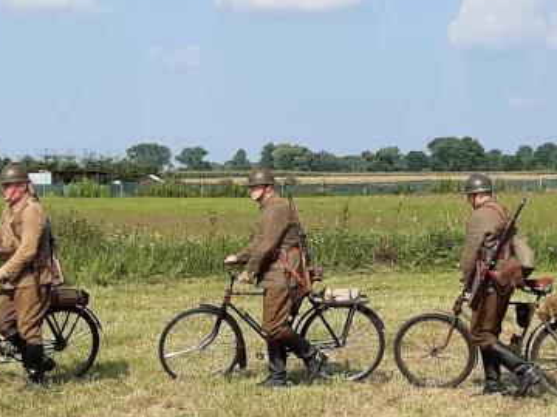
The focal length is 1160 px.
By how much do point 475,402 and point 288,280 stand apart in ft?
6.02

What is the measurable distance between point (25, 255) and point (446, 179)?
56627 millimetres

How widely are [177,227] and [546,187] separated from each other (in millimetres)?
39093

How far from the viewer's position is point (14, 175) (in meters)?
9.23

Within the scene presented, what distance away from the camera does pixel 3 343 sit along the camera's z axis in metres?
9.56

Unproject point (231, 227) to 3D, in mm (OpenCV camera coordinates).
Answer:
(-1312, 541, 31503)

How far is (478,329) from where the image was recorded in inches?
380

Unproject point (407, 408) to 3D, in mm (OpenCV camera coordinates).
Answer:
(1020, 1604, 9281)

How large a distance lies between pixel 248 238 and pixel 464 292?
17601 mm

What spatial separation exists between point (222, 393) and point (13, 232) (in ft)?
7.22

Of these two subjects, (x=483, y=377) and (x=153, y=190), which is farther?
(x=153, y=190)

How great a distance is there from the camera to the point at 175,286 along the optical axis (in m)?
19.5

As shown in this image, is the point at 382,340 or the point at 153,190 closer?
the point at 382,340

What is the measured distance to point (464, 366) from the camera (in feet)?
34.6

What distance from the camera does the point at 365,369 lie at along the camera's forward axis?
10635mm

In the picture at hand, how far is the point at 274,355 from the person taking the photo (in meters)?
9.98

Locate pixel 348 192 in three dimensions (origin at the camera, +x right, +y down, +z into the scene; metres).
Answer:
(3.60, -0.80, 61.47)

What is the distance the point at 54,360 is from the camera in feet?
33.5

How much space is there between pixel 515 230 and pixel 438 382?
1634mm

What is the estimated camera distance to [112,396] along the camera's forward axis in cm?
941
